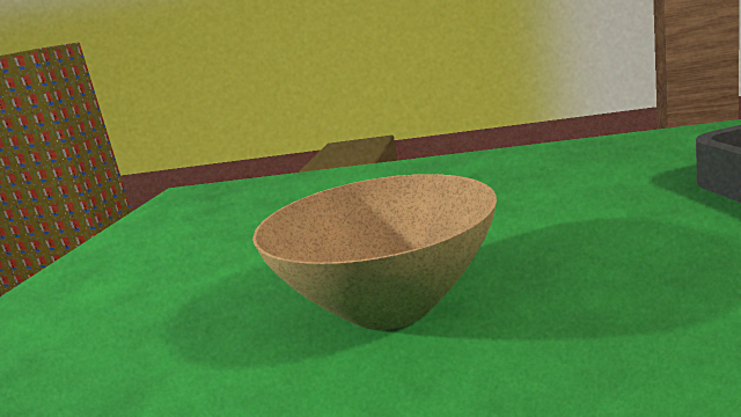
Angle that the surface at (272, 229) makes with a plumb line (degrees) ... 19°
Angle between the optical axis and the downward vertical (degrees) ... 72°
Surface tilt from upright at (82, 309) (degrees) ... 90°
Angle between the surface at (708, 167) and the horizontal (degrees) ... 90°
